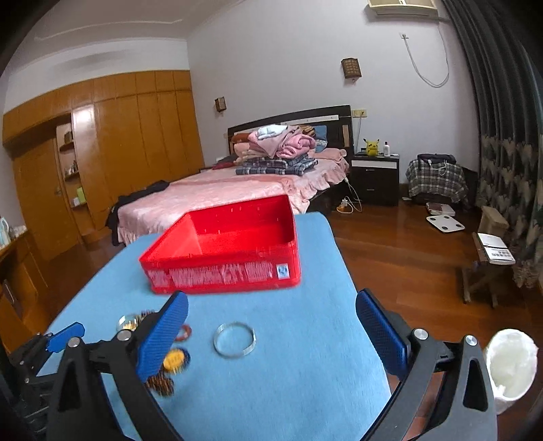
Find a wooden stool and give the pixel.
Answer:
(489,268)

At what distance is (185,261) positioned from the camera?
0.264m

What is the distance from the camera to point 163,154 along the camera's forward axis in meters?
2.999

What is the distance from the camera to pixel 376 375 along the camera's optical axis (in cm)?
13.7

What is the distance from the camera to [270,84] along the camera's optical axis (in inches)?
90.16

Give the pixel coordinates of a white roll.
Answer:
(512,363)

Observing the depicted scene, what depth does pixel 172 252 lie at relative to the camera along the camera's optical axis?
15.22 inches

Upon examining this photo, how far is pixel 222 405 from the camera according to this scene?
5.33 inches

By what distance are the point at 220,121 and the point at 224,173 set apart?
5.640 feet

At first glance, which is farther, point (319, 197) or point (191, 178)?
point (191, 178)

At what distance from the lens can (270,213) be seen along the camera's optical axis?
0.470 meters

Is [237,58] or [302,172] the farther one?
[237,58]

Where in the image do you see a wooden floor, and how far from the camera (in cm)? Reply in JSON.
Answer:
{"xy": [407, 244], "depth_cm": 117.1}

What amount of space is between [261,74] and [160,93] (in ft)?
5.953

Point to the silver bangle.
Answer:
(234, 339)

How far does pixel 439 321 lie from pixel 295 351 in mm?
856

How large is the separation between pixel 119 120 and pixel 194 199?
2673 millimetres

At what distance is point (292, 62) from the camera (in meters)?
1.975

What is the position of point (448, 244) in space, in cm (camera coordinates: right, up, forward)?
(121.8, -8.8, 105.0)

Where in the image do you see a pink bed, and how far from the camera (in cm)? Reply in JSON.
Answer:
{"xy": [221, 193], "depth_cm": 111.6}

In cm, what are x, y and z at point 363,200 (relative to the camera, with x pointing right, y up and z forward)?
(90.5, 30.8, 189.8)

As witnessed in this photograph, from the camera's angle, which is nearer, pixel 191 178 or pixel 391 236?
pixel 391 236
